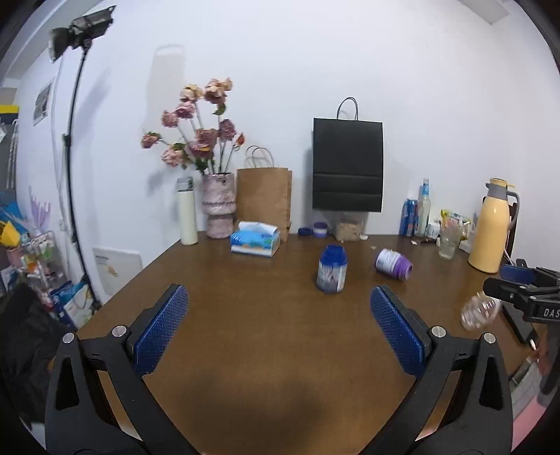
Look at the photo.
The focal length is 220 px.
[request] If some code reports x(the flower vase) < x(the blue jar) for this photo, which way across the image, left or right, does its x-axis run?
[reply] right
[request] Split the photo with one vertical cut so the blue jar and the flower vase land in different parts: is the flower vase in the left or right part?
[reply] left
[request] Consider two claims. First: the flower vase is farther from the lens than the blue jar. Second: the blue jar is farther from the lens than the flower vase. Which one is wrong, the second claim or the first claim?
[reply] the second claim
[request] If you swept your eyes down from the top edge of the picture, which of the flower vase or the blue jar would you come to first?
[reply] the flower vase
